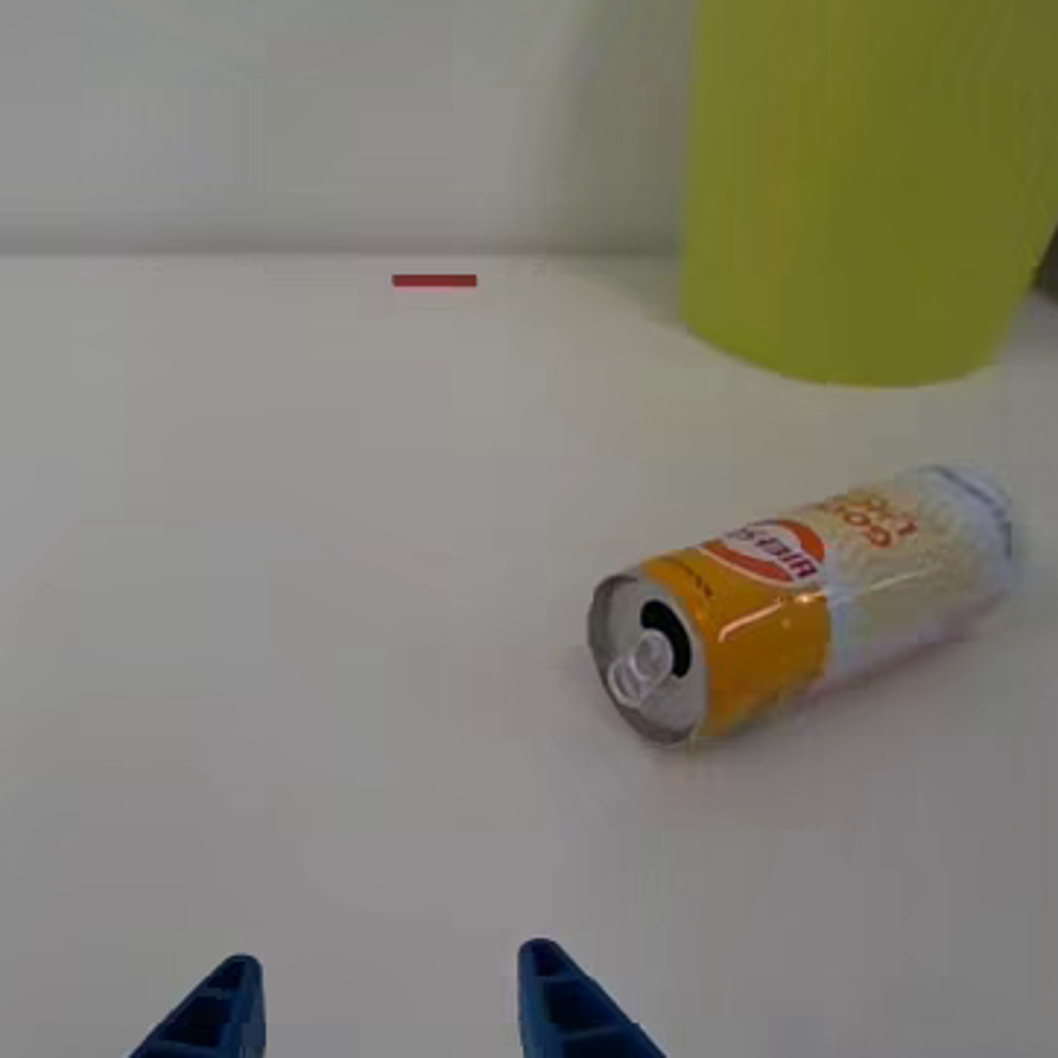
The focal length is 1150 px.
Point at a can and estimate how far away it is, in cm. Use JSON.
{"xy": [729, 632], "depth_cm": 30.5}
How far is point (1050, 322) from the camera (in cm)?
58.1
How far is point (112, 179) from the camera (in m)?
0.621
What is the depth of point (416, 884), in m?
0.292
